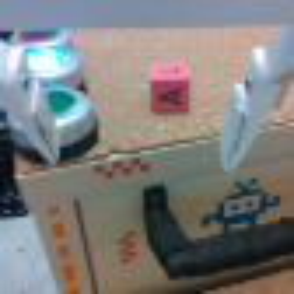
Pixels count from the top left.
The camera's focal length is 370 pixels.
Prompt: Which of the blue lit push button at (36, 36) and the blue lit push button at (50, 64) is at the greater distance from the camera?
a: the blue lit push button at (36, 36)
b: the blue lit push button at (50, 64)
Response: a

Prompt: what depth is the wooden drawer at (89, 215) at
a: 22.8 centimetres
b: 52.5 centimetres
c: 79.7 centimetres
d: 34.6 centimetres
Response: d

